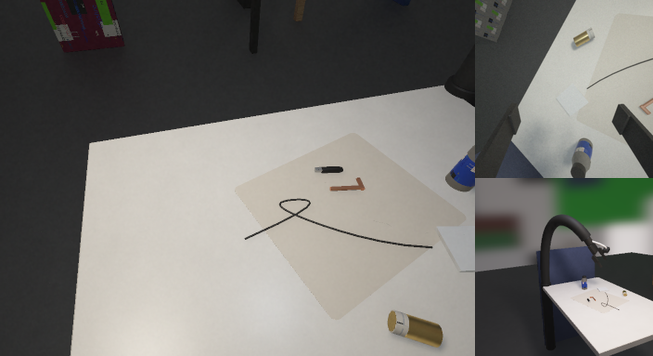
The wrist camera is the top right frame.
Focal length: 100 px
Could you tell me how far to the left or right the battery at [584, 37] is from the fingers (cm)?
6.0 cm right
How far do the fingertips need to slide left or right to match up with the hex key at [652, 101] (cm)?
20.5 cm right
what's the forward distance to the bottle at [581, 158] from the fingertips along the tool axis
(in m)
roughly 0.056 m
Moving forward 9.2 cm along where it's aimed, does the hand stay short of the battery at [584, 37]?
yes
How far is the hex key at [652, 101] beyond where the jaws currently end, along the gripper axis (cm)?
roughly 11.8 cm
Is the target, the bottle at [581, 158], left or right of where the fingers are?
right
